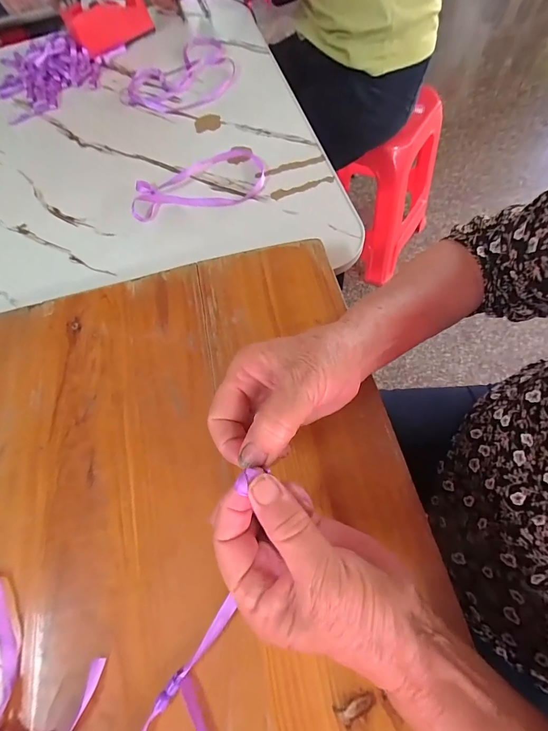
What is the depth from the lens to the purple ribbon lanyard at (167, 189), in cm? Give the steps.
Edge pixels: (132, 212), (264, 166)
Actual size across the line of sight: about 19.9 cm
Size in the image = sqrt((264 - 132)^2 + (212 - 166)^2) = 140 px
Focal length: about 350 px
Depth = focal length * actual size / size in the image = 350 * 19.9 / 140 = 49.7 cm
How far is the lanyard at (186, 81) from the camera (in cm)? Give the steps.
Edge pixels: (126, 104), (225, 50)
Actual size across the line of sight: about 20.0 cm
Size in the image = sqrt((225 - 126)^2 + (104 - 50)^2) = 113 px
Depth = focal length * actual size / size in the image = 350 * 20.0 / 113 = 61.9 cm
